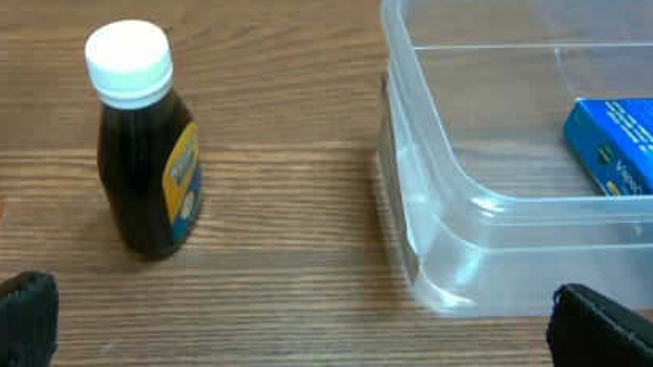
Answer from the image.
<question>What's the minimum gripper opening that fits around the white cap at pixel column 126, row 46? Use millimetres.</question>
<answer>28 millimetres</answer>
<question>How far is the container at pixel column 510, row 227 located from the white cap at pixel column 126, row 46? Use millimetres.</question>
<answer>149 millimetres</answer>
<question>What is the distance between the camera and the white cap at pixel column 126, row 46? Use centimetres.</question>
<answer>18.5 centimetres</answer>
